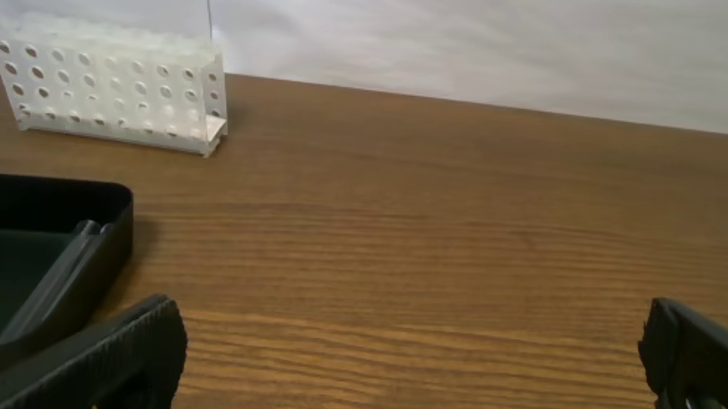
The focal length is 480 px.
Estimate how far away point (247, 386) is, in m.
0.262
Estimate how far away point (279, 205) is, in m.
0.401
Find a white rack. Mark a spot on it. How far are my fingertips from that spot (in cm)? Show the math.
Where the fingertips would meet: pixel (415, 320), depth ≈ 9.8 cm
White rack: pixel (109, 81), depth ≈ 41.2 cm
Ahead = object depth - fingertip depth = 41.2 - 9.8 = 31.4 cm
Right of the fingertips ≈ -26.7 cm
Down from the fingertips ≈ -11.5 cm
Distance = √(ahead² + right² + down²) = √(31.4² + (-26.7)² + (-11.5)²) = 42.8 cm
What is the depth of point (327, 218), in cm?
39.6
